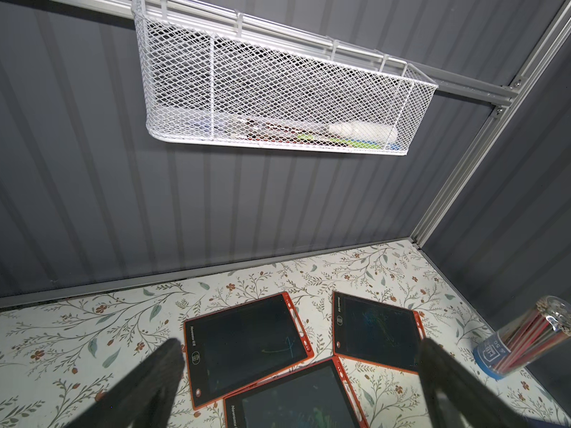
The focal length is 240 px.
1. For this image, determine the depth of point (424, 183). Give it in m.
0.678 metres
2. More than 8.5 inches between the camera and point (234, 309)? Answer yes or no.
yes
